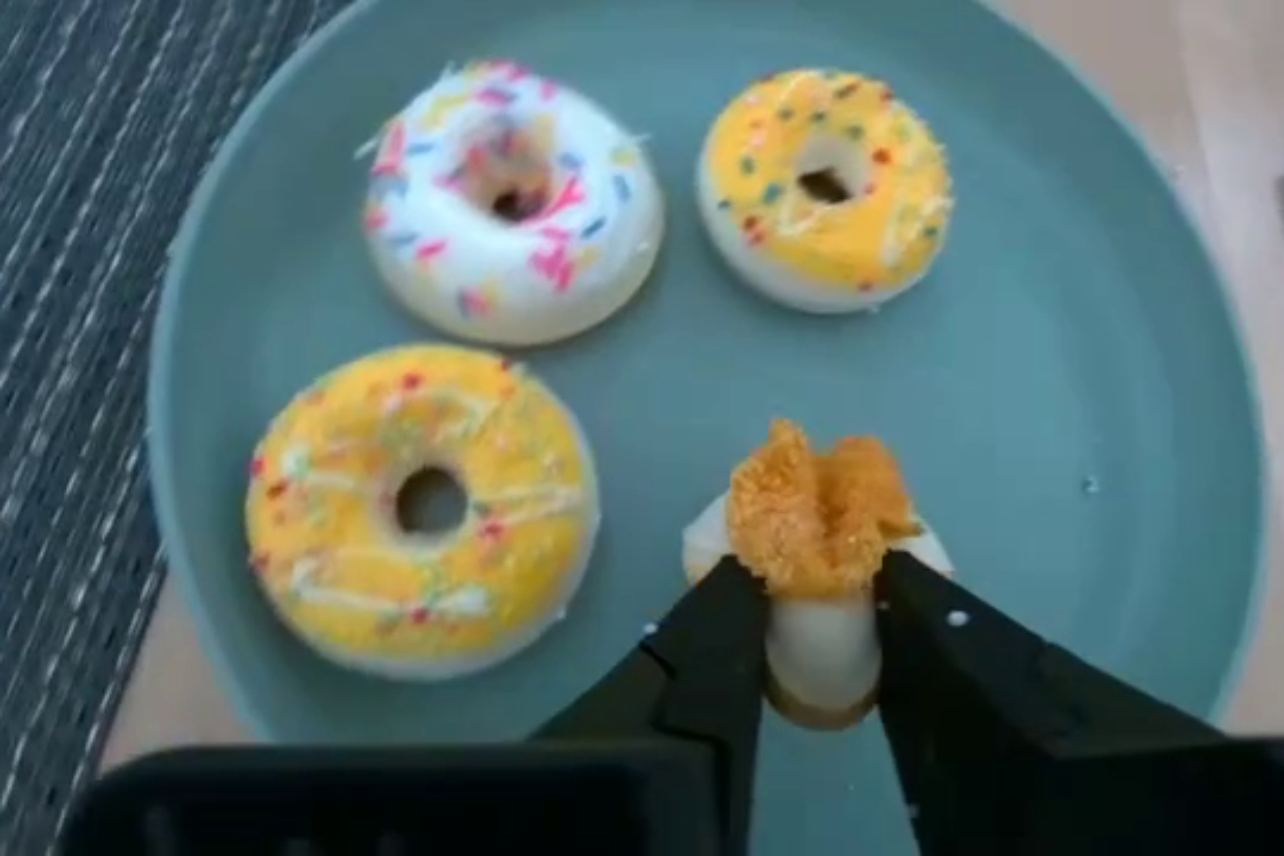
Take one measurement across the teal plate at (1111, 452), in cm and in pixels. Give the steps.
Real size ≈ 18.7 cm
Edge pixels: (154, 377), (1240, 350)
Size in the image = √((1240 − 154)² + (377 − 350)²) = 1086 px
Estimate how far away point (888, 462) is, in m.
0.111
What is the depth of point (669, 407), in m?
0.138
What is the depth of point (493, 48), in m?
0.146
